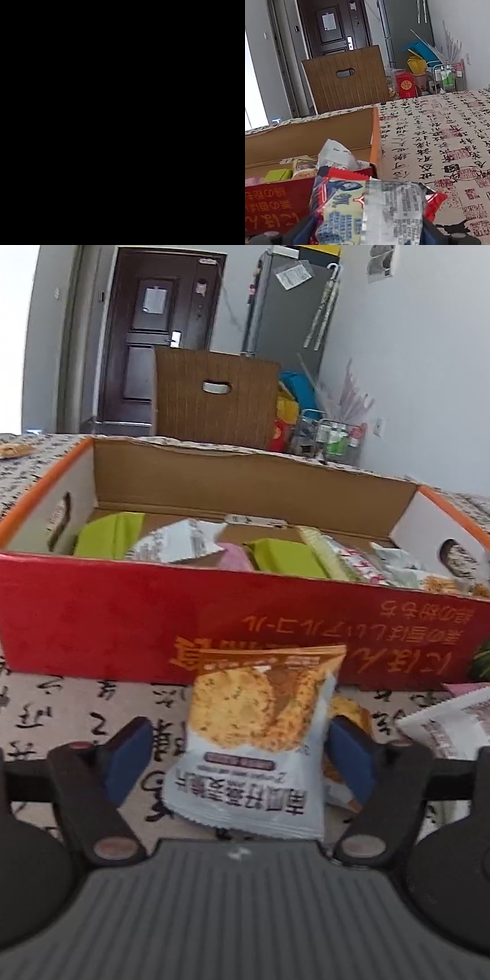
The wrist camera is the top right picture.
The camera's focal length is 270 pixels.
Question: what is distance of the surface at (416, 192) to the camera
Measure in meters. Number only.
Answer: 0.125

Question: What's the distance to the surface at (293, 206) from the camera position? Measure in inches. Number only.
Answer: 9.8

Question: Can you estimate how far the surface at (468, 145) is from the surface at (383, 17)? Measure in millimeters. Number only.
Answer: 2934

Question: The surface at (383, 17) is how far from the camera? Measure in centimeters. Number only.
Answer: 304.7

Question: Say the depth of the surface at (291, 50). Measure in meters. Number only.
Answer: 4.064

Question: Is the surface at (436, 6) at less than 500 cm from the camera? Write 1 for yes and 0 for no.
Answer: 1

